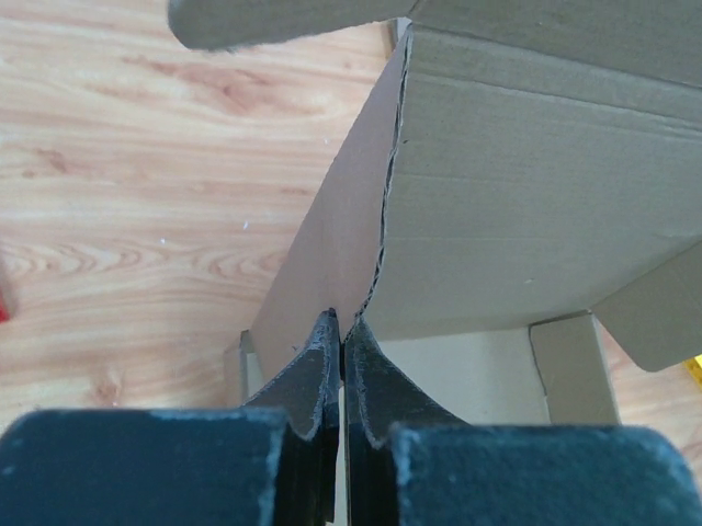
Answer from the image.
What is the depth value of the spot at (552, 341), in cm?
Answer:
I'd estimate 36.7 cm.
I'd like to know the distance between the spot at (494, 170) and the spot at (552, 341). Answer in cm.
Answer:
Roughly 24.6 cm in a straight line.
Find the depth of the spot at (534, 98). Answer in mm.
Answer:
It's 135 mm away.
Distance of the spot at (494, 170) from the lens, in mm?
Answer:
Around 166 mm.
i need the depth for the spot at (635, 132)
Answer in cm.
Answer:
Around 16.0 cm.
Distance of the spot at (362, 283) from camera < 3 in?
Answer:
no
